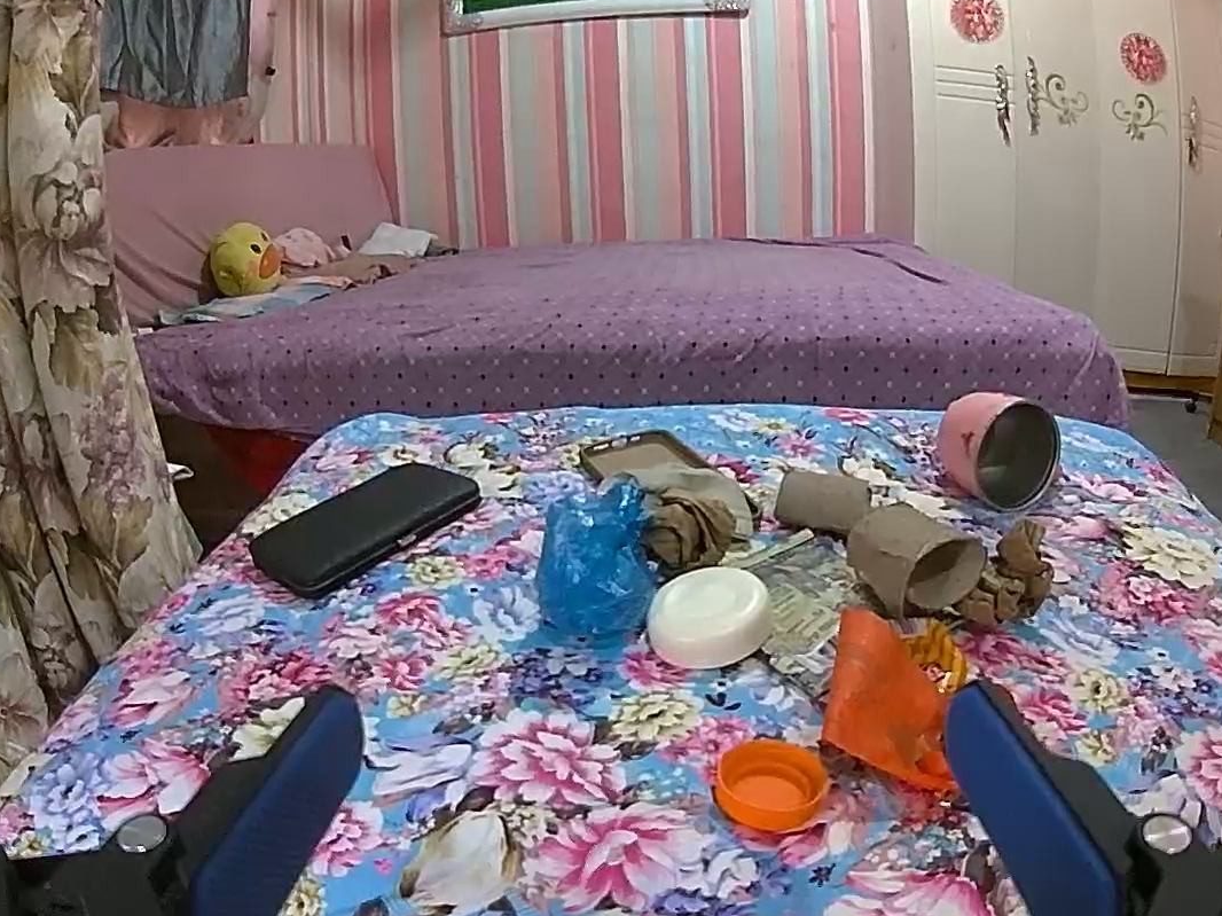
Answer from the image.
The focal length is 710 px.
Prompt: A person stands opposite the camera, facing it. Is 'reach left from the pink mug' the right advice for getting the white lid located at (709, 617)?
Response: no

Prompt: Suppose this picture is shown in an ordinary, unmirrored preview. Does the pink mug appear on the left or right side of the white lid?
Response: right

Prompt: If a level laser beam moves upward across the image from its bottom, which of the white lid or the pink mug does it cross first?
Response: the white lid

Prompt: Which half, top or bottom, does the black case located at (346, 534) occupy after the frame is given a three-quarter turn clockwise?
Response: bottom

